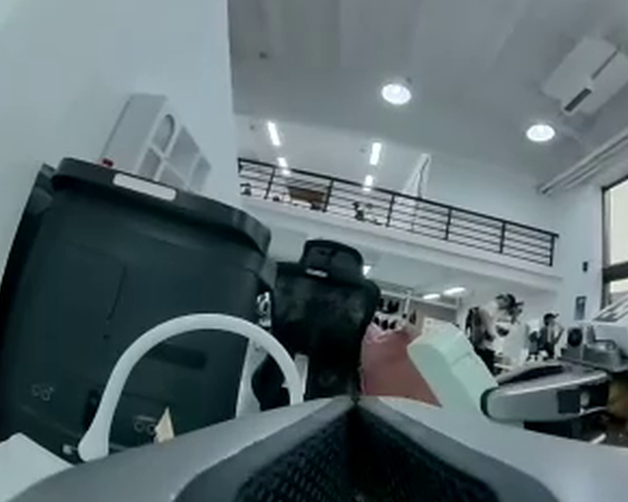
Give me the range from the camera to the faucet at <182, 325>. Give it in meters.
Roughly 0.31 meters.

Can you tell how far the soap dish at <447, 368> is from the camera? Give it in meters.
0.25 meters or so.

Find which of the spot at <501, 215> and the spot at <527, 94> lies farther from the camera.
The more distant is the spot at <501, 215>.

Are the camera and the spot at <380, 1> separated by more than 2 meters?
Yes.

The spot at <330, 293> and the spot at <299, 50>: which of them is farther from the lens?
It's the spot at <299, 50>.

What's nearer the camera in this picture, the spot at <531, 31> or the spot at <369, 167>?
Looks like the spot at <531, 31>.

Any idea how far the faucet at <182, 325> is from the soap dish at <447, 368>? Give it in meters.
Roughly 0.25 meters in a straight line.

